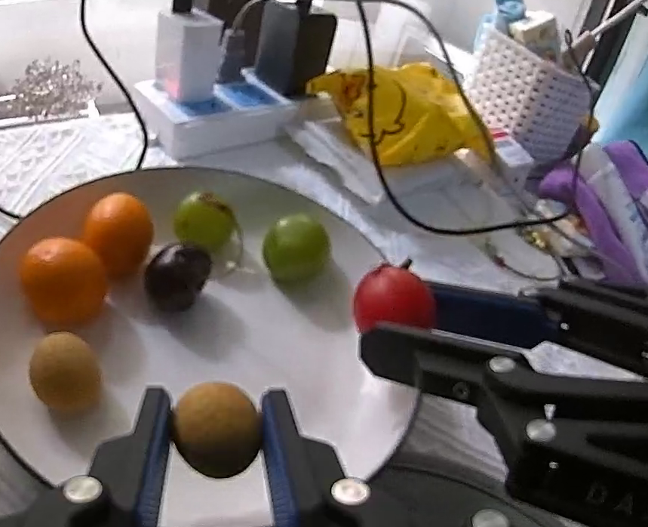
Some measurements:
**Question:** Is the spot at pixel 380,25 at less than 3 m from the camera?
**Answer:** yes

**Question:** What's the z-distance of the spot at pixel 139,7 from the camera? Tell me briefly.
**Answer:** Estimated at 1.417 m.

**Question:** i need the depth for the spot at pixel 238,461
Tell me briefly.
**Answer:** Maybe 0.106 m.

**Question:** 0.05 m: is the spot at pixel 2,409 farther than that from the camera?
**Answer:** yes

**Question:** How much distance separates the camera from the spot at pixel 38,140? Tell me briefly.
**Answer:** The spot at pixel 38,140 sits about 0.254 m away.

**Question:** quick check: the spot at pixel 459,512 or the spot at pixel 13,439 closer to cam? Tell me briefly.
**Answer:** The spot at pixel 13,439, by the look of it.

**Question:** Measure the spot at pixel 38,140 to the spot at pixel 238,461, straight line. Tell me briefly.
**Answer:** roughly 0.258 m

**Question:** Compute the norm of the vector from the spot at pixel 139,7 to the spot at pixel 2,409. Tell me briefly.
**Answer:** About 1.729 m.

